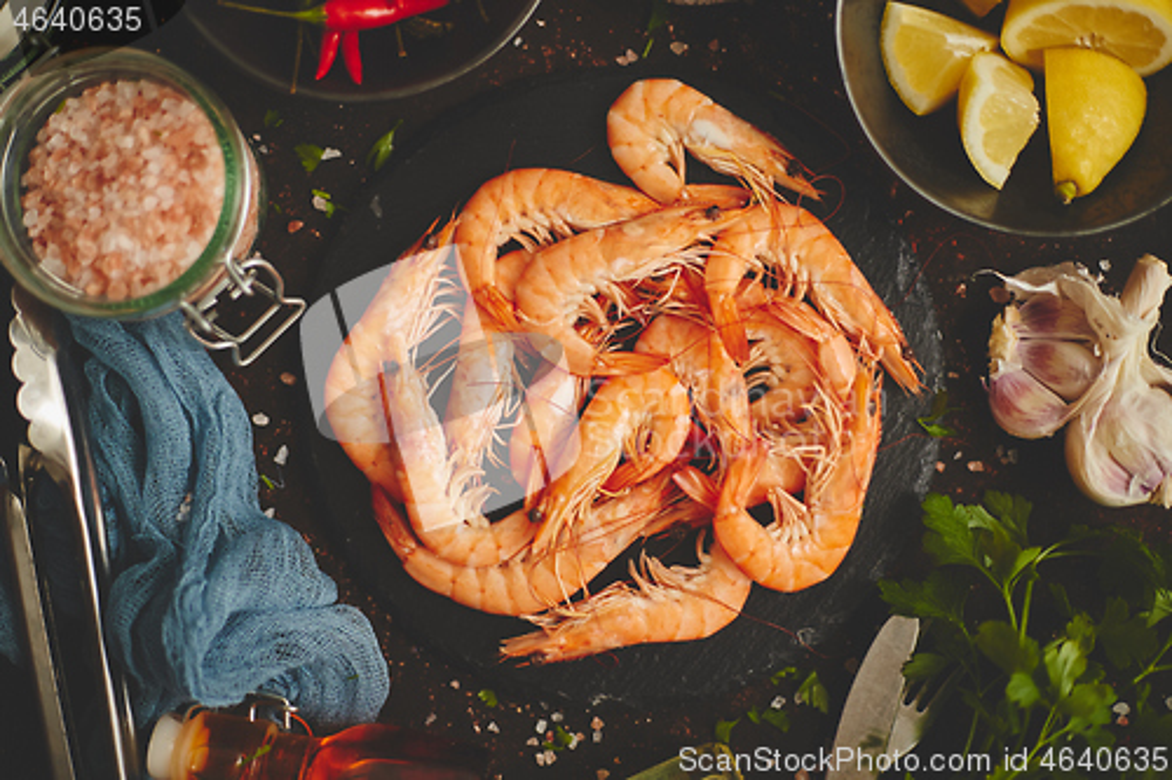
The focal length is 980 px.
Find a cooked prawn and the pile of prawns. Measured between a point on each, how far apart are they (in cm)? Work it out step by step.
Cooked prawn: at (533, 568), depth ≈ 37.6 cm
Pile of prawns: at (627, 385), depth ≈ 36.9 cm
Gap across the image ≈ 7.9 cm
Depth gap = 37.6 − 36.9 = 0.7 cm
Distance = √(gap across the image² + depth gap²) = √(7.9² + 0.7²) = 7.9 cm
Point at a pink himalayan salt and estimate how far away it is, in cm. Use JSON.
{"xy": [123, 188], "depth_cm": 32.4}
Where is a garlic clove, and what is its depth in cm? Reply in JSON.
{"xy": [1025, 404], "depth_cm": 38.2}
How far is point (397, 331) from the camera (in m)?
0.371
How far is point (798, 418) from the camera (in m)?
0.388
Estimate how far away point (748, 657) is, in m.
0.385
